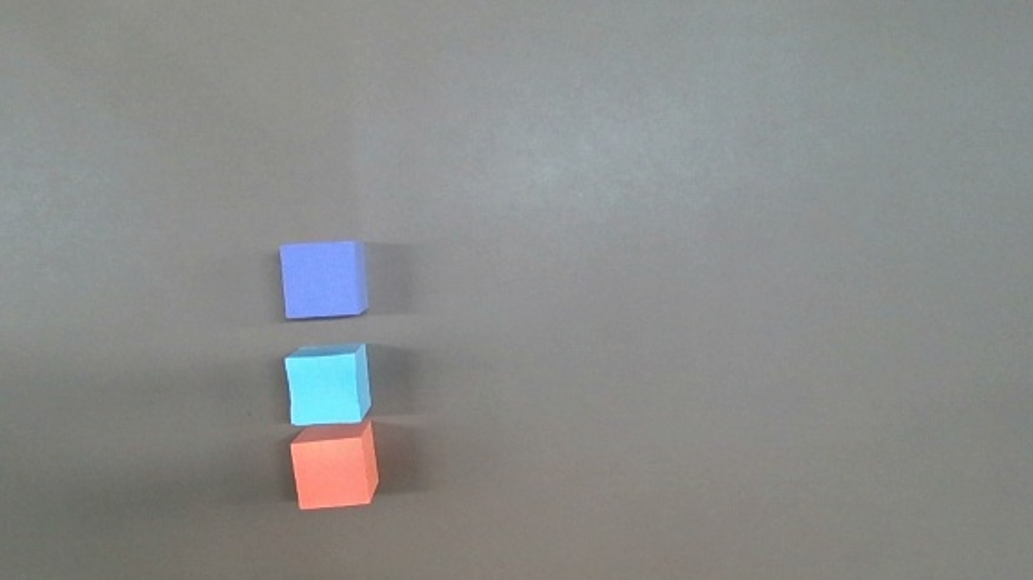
<question>Measure the orange block located at (333, 455) to the blue block located at (326, 282), straight line. (Unit: mm) Roughly is fine. Digits only.</question>
<answer>147</answer>
<question>How much is the width of the blue block located at (326, 282)? (Unit: mm) Roughly is fine. Digits only.</question>
<answer>69</answer>
